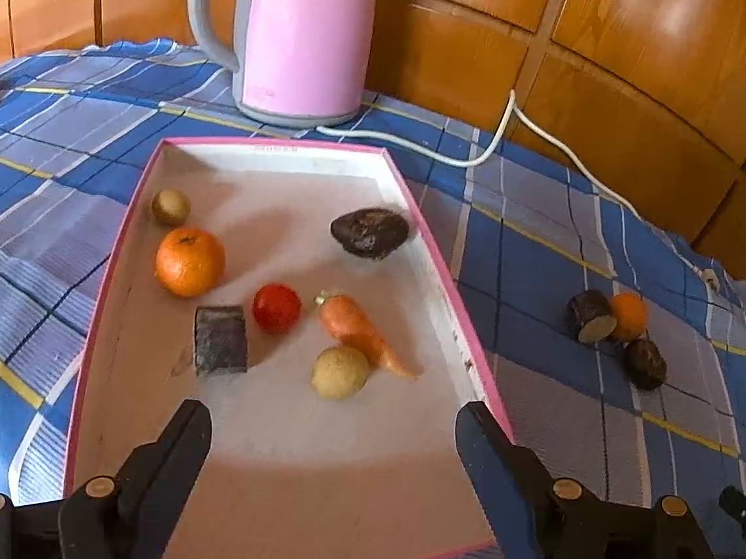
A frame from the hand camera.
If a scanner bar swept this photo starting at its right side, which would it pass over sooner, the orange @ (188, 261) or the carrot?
the carrot
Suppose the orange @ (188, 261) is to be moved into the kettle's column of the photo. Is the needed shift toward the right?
yes
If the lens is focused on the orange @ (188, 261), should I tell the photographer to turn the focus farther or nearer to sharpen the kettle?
farther
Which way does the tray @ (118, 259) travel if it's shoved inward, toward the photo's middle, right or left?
right
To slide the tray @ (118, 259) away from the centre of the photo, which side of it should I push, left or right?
right
